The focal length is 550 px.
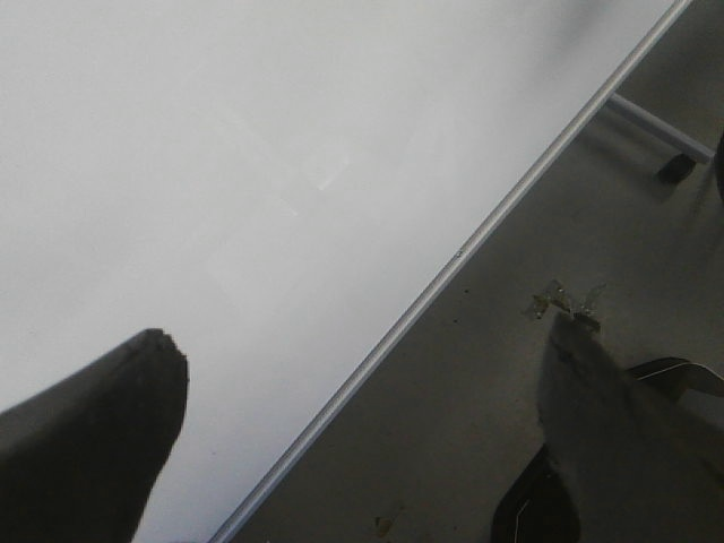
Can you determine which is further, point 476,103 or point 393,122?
point 476,103

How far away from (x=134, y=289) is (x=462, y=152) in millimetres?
260

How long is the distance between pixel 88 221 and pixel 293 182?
12.2 cm

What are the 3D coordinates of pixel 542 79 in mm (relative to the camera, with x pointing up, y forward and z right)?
(138, 463, 149)

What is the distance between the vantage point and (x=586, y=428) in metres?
0.09

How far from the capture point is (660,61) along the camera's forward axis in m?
1.26

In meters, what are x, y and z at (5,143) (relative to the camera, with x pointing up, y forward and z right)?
(0.048, 0.259, -0.166)

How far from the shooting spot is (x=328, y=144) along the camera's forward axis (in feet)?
1.20

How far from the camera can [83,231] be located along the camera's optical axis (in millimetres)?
294

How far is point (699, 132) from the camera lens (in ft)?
3.96

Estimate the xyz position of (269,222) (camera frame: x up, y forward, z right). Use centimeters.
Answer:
(1.6, 36.0, -6.1)

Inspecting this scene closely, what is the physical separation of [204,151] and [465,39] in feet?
0.67

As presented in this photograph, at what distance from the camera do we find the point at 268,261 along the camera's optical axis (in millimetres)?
371

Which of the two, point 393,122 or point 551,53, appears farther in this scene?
point 551,53

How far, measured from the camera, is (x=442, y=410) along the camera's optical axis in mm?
1089

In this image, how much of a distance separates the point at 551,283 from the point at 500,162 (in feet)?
2.44

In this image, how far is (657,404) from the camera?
0.264ft

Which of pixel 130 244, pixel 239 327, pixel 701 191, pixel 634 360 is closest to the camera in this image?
pixel 130 244

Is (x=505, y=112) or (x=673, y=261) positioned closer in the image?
(x=505, y=112)

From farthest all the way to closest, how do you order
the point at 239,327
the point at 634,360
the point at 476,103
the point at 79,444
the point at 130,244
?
the point at 634,360
the point at 476,103
the point at 239,327
the point at 130,244
the point at 79,444

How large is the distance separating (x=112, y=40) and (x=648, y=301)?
111.0 centimetres

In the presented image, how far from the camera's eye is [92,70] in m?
0.27

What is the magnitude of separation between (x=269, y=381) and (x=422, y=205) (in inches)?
6.98
